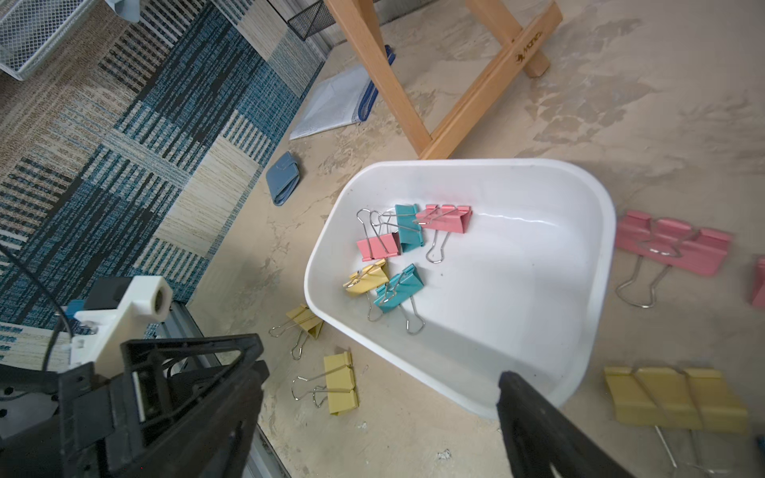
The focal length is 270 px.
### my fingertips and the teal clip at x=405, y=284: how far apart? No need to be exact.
18 centimeters

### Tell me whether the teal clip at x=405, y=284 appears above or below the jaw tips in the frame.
Above

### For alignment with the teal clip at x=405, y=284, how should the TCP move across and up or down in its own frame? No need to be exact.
Right 3 centimeters; down 7 centimeters

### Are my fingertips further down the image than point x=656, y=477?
No

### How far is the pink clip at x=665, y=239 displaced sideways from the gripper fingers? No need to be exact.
Right 18 centimeters

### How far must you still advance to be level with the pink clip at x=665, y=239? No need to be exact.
9 centimeters

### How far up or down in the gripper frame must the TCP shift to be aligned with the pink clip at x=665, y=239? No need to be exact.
Up 1 centimeter

